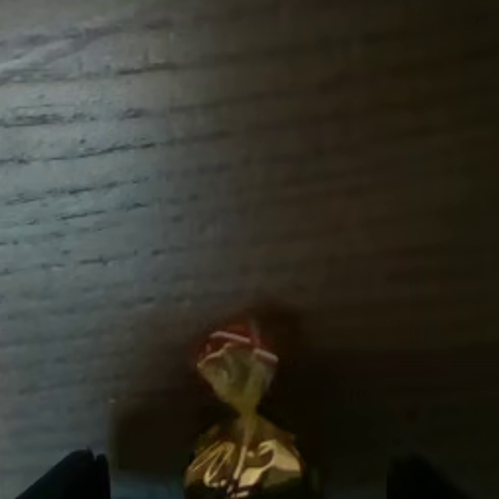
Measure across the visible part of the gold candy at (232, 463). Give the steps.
True size ≈ 1.6 cm
Endpoints: (190, 463), (304, 463)
Size in the image = 304 − 190 = 114 px
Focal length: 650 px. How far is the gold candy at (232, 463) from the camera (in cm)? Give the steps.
Depth = focal length × true size / size in the image = 650 × 1.6 / 114 = 9.1 cm
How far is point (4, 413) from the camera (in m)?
0.102
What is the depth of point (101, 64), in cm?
9.1
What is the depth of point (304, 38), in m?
0.091
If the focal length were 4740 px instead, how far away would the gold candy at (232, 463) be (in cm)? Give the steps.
Depth = focal length × true size / size in the image = 4740 × 1.6 / 114 = 66.5 cm
